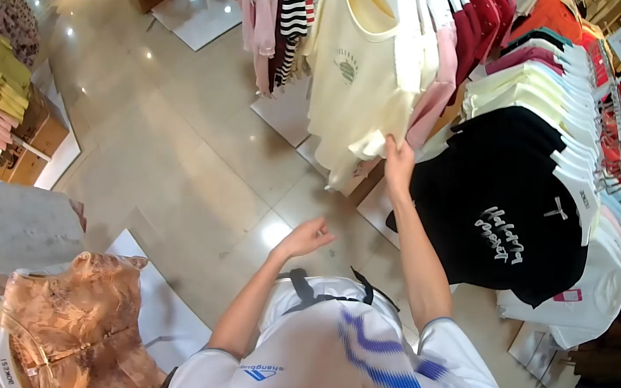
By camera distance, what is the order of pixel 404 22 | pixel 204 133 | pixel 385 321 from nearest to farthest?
pixel 404 22 → pixel 385 321 → pixel 204 133

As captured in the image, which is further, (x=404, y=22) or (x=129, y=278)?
(x=129, y=278)

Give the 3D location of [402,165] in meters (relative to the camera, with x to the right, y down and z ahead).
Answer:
(0.174, -0.052, 0.484)

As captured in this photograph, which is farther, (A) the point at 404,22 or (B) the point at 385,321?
(B) the point at 385,321

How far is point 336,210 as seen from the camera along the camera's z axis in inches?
60.14

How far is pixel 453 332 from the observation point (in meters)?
0.306

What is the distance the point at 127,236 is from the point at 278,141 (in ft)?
3.729

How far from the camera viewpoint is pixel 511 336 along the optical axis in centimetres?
154.6

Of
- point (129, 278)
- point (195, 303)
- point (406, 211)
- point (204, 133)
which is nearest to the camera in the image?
point (406, 211)

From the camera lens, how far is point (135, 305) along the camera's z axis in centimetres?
67.6

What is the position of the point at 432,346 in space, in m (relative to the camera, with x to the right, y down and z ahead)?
(0.164, 0.214, 0.298)

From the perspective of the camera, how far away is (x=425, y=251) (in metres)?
0.436

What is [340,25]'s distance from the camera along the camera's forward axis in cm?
55.8

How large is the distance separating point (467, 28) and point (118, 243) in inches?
75.04

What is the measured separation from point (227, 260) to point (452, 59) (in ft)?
4.591

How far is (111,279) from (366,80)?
0.822 meters

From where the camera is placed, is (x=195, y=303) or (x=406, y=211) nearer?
(x=406, y=211)

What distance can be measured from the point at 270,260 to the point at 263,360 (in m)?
0.227

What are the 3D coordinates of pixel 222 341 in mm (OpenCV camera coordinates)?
(-154, 257, 398)

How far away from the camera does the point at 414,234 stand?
1.488ft

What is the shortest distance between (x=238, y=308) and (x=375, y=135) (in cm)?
42.6

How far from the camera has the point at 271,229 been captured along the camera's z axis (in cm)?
146.2

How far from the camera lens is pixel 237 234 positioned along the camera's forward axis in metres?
1.469
